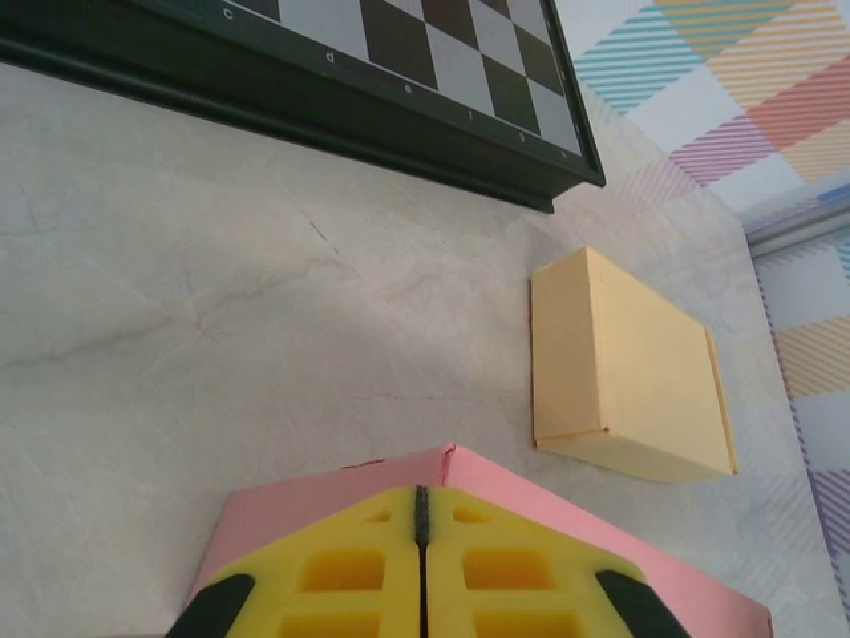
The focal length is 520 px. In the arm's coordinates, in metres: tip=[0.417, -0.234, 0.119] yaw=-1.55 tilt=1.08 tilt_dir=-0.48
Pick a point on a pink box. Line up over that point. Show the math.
Pink box: pixel (260, 515)
Where the gripper would land: (224, 534)
Offset right in the image ≈ 0.003 m
Offset up in the image ≈ 0.004 m
Image right, in the arm's axes = (cos(yaw), sin(yaw)) = (cos(-1.55), sin(-1.55)) = (0.021, -1.000)
Image up, in the arm's axes = (-sin(yaw), cos(yaw)) = (1.000, 0.021)
Move = offset right × image right + offset up × image up = 0.003 × (0.021, -1.000) + 0.004 × (1.000, 0.021) = (0.004, -0.003) m
Goal = tip + move = (0.417, -0.234) + (0.004, -0.003) = (0.421, -0.237) m
Distance to move = √(0.004² + (-0.003)²) = 0.005 m
Lined up already (within 0.02 m)? 0.005 < 0.02, so yes
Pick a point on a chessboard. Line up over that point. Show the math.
Chessboard: pixel (480, 53)
Where the gripper would land: (224, 534)
Offset right in the image ≈ 0.086 m
Offset up in the image ≈ 0.235 m
Image right, in the arm's axes = (cos(yaw), sin(yaw)) = (cos(-1.55), sin(-1.55)) = (0.021, -1.000)
Image up, in the arm's axes = (-sin(yaw), cos(yaw)) = (1.000, 0.021)
Move = offset right × image right + offset up × image up = 0.086 × (0.021, -1.000) + 0.235 × (1.000, 0.021) = (0.237, -0.081) m
Goal = tip + move = (0.417, -0.234) + (0.237, -0.081) = (0.654, -0.315) m
Distance to move = √(0.237² + (-0.081)²) = 0.250 m
Lined up already (within 0.02 m)? 0.250 ≥ 0.02, so no
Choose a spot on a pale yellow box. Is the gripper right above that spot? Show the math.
Pale yellow box: pixel (630, 402)
Where the gripper would land: (224, 534)
Offset right in the image ≈ 0.186 m
Offset up in the image ≈ 0.065 m
Image right, in the arm's axes = (cos(yaw), sin(yaw)) = (cos(-1.55), sin(-1.55)) = (0.021, -1.000)
Image up, in the arm's axes = (-sin(yaw), cos(yaw)) = (1.000, 0.021)
Move = offset right × image right + offset up × image up = 0.186 × (0.021, -1.000) + 0.065 × (1.000, 0.021) = (0.069, -0.185) m
Goal = tip + move = (0.417, -0.234) + (0.069, -0.185) = (0.486, -0.419) m
Distance to move = √(0.069² + (-0.185)²) = 0.197 m
Lined up (within 0.02 m)? 0.197 ≥ 0.02, so no
